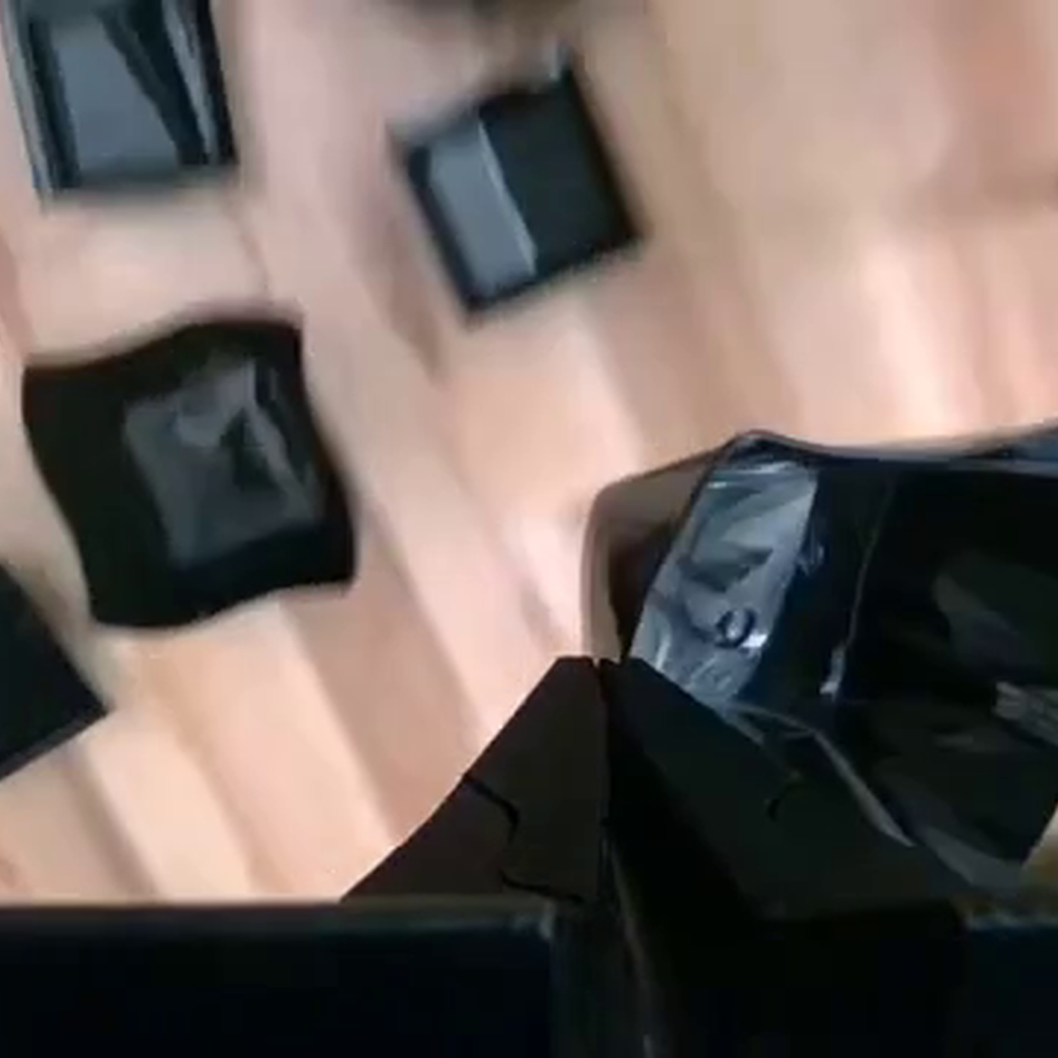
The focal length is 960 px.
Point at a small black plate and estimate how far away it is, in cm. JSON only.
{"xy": [113, 60], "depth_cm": 28.6}
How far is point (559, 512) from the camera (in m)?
0.325
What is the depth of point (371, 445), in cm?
31.8
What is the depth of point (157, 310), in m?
0.307
